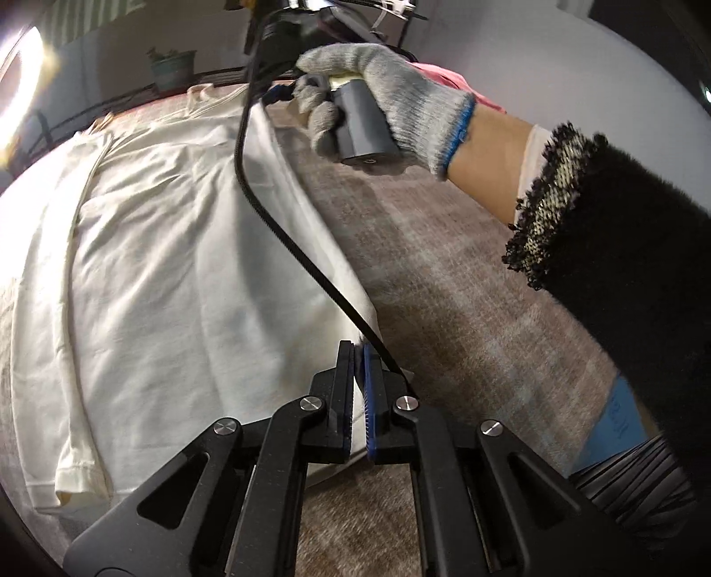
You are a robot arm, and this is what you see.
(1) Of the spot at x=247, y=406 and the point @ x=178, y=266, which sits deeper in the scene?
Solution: The point @ x=178, y=266 is the more distant one.
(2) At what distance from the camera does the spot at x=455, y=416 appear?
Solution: About 13.0 cm from the camera.
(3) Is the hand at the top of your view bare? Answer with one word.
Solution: No
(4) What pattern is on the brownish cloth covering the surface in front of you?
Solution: A faint plaid
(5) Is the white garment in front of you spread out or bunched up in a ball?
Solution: Spread out flat
